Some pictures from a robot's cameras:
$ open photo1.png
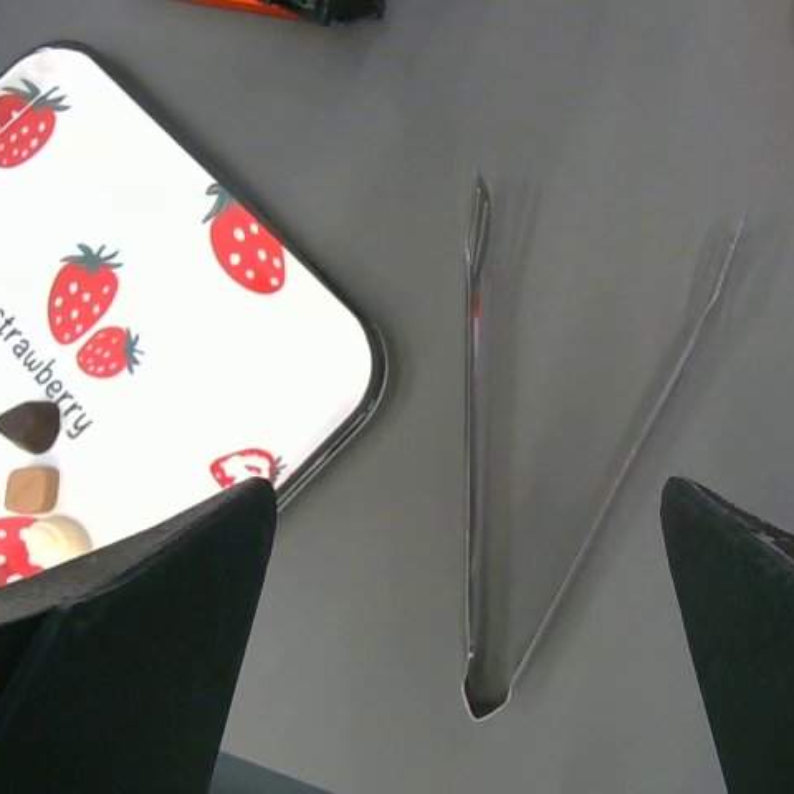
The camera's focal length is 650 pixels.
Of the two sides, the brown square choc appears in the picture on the left.
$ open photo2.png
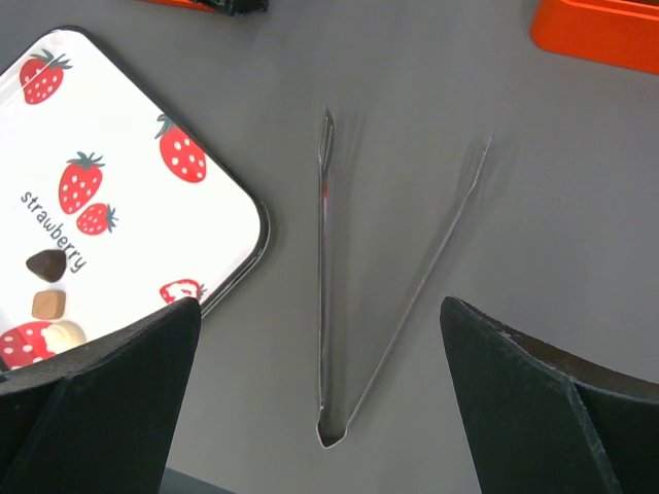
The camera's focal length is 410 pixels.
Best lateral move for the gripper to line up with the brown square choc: left.
